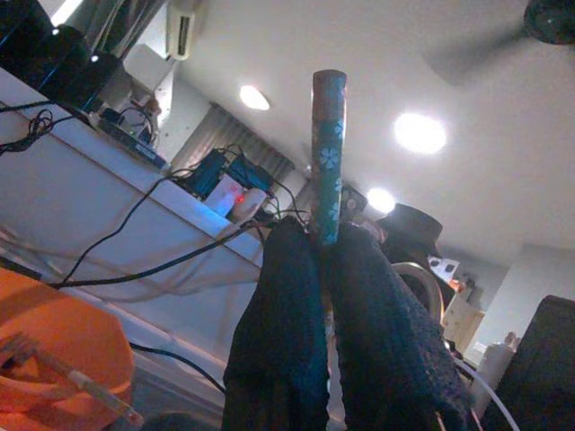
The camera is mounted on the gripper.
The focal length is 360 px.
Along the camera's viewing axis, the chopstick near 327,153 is 8.5 centimeters out.
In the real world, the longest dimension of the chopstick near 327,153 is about 4.1 centimeters.
